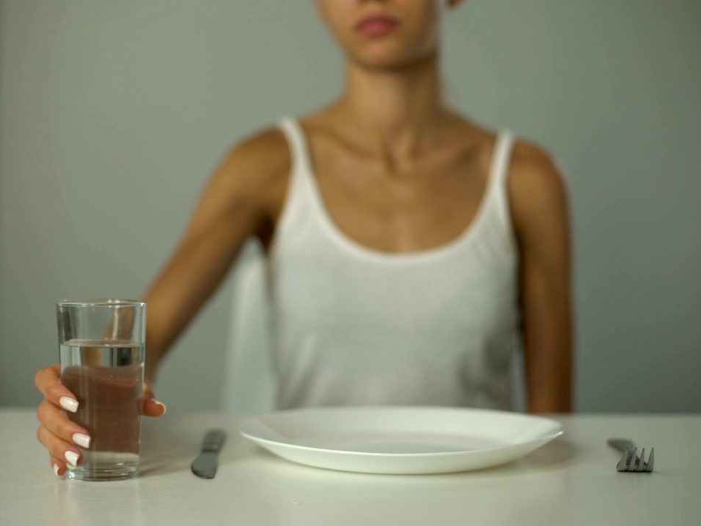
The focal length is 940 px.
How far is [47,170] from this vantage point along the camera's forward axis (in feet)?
10.4

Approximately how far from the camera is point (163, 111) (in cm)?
312

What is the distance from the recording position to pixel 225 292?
10.3 feet

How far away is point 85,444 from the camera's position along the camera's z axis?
65 cm

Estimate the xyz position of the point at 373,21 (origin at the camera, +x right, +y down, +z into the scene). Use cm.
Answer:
(4, -38, 149)

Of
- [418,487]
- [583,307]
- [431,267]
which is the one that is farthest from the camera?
[583,307]

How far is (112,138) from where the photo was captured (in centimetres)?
314

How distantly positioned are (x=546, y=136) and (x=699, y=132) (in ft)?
1.59

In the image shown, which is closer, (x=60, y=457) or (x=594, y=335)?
(x=60, y=457)

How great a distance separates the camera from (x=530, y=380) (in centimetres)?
155

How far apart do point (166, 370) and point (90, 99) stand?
0.94m

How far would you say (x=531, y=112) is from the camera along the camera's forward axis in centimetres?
301

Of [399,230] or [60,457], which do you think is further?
[399,230]

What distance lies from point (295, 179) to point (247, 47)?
1.62 meters

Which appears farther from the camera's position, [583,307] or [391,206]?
[583,307]

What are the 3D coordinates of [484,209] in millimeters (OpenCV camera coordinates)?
(220, -88, 1559)

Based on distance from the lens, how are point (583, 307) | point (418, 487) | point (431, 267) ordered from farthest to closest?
point (583, 307) → point (431, 267) → point (418, 487)

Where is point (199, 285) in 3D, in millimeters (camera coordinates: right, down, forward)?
(-237, 35, 1478)

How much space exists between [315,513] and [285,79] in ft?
8.62

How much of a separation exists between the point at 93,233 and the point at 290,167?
172 centimetres

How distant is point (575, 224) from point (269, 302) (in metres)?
1.65

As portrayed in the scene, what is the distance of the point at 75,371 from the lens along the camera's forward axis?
67cm

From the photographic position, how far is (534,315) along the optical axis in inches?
61.8
